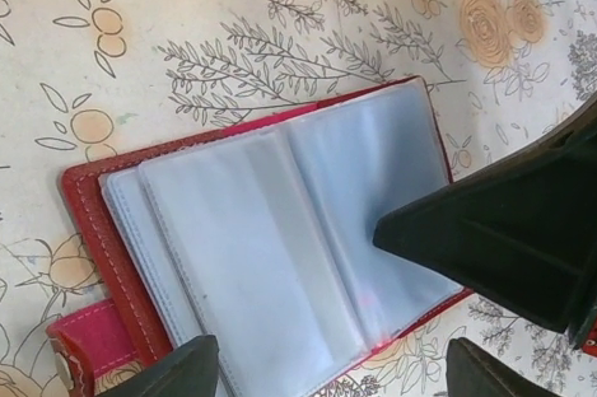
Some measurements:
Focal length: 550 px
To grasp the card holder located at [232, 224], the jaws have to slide left.
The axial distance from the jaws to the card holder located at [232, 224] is 5.3cm.
